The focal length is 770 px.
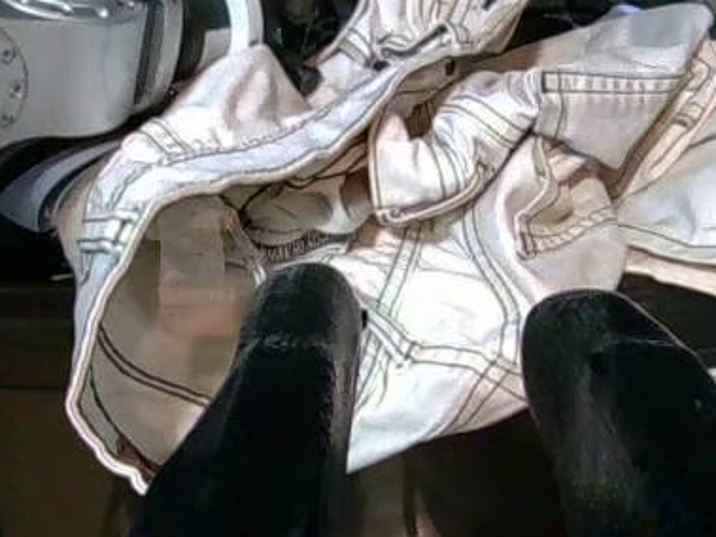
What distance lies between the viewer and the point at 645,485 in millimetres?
66

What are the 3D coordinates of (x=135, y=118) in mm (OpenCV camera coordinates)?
(-81, -55, 279)

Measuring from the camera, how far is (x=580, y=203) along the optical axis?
0.961 feet

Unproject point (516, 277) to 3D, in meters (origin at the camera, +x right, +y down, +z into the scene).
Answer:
(0.055, 0.002, 0.262)

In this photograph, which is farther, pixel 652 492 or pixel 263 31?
pixel 263 31

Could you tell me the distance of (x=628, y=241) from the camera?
29.6 centimetres

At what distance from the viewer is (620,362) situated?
78 millimetres

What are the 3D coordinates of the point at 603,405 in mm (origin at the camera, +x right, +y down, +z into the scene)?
(25, 14, 76)

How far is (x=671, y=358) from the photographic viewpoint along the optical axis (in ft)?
0.25

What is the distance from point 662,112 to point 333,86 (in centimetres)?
12.9

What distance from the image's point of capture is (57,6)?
239 mm

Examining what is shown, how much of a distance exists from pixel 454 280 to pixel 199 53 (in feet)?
0.41

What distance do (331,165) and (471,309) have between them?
69mm

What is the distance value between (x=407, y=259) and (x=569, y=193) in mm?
71

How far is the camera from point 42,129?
0.826 ft

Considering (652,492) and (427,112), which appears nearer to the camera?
(652,492)

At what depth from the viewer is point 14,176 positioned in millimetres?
285

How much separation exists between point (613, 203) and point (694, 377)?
0.787 ft

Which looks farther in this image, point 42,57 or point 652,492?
point 42,57

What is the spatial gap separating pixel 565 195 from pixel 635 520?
23.4cm

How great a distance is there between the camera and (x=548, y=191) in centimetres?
28.2
